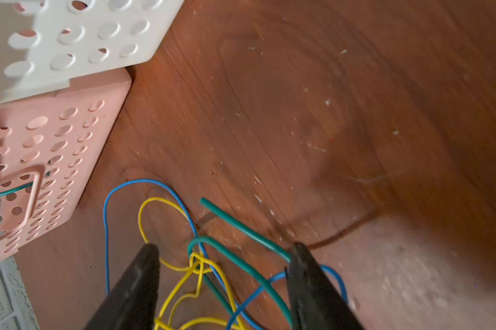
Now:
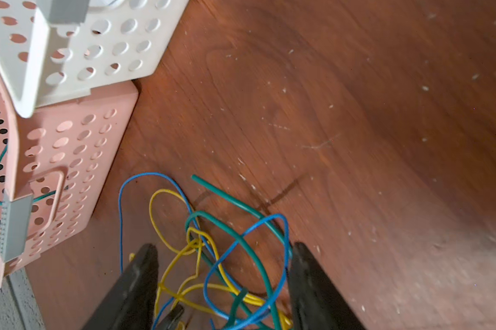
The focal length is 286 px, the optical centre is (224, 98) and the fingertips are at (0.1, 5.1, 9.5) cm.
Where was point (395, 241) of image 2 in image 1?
[467, 314]
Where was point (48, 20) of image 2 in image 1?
out of view
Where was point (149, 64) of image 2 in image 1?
[146, 50]
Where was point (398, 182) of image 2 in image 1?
[486, 246]
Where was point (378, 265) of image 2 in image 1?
out of view
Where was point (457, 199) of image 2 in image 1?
out of view
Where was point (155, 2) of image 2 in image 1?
out of view
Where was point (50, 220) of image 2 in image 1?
[26, 217]
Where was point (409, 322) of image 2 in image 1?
out of view
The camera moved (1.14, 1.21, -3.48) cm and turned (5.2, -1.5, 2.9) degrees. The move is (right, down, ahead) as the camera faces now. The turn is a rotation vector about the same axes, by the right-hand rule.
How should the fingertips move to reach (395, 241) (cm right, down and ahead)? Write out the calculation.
Same point in image 1: (467, 314)
Lens distortion: small
Without the rotation = (467, 314) rotated by (-5.2, 1.5, -2.9) degrees = (512, 350)
Shift in x = 512 − 395 = 117 px
Pixels from centre = 512 − 224 = 288 px
Depth = (focal length × move right − pixels from centre × move ahead) ÷ shift = (286 × 1.14 − 288 × (-3.48)) ÷ 117 = (326.04 − (-1002.24)) ÷ 117 = 1328.28 ÷ 117 = 11.4 cm
Right of the camera ≈ 6.8 cm
Down from the camera ≈ 5.3 cm
Offset = (right, down, depth) − fingertips = (6.8, 5.3, 11.4) − (0.1, 5.1, 9.5) = (6.7, 0.2, 1.9) cm
If I closed now, would that point be between the fingertips? no
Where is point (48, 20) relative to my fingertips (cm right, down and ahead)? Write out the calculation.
Same point in image 1: out of view, so can't triangulate
Depth ≈ 10.2 cm
Right of the camera ≈ -6.3 cm
Down from the camera ≈ -2.6 cm
Offset = (right, down, depth) − fingertips = (-6.3, -2.6, 10.2) − (0.1, 5.1, 9.5) = (-6.4, -7.7, 0.7) cm
If I closed now, would that point be between the fingertips? no
